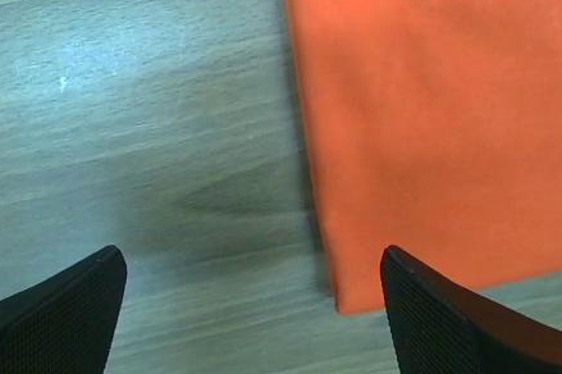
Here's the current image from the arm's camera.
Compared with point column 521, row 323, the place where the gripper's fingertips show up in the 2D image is higher.
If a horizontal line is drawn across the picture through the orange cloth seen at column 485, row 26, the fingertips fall below it.
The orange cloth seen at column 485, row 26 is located 12.1 cm from the end effector's fingertips.
